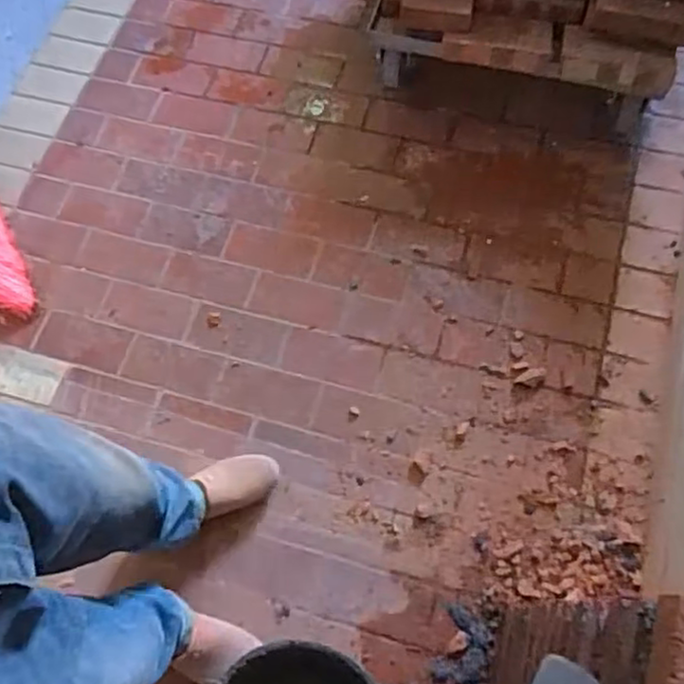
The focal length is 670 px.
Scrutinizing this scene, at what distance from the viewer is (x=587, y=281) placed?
133.9cm

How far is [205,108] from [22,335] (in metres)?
0.654

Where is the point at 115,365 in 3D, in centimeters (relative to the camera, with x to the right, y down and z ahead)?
(-45.4, 4.5, 133.7)

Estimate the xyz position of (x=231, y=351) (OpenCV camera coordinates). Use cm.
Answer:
(-22.0, 1.6, 132.9)

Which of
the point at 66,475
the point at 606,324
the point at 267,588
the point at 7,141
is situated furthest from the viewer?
the point at 7,141

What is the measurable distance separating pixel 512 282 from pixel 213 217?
646 millimetres

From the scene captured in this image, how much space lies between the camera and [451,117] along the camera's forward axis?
1478 mm

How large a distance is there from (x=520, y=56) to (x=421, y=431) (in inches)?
29.44

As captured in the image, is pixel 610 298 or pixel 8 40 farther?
pixel 8 40

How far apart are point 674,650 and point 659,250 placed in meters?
1.075

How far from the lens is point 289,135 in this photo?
1.510 metres

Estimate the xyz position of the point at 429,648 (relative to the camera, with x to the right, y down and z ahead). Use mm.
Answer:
(144, 502, 1116)

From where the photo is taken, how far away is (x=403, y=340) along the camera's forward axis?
1.318 m

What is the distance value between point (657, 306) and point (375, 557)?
725mm

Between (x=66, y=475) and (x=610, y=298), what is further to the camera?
(x=610, y=298)

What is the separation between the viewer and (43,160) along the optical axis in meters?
1.502

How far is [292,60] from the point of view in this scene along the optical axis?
5.217 ft

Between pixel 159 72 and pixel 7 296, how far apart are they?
0.640 meters

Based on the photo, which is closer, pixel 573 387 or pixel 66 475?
pixel 66 475

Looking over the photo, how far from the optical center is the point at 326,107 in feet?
5.047

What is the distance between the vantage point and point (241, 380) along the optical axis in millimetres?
1305

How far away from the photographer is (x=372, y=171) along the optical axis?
1.468m

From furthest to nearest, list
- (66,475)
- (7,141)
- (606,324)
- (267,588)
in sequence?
(7,141) > (606,324) > (267,588) > (66,475)
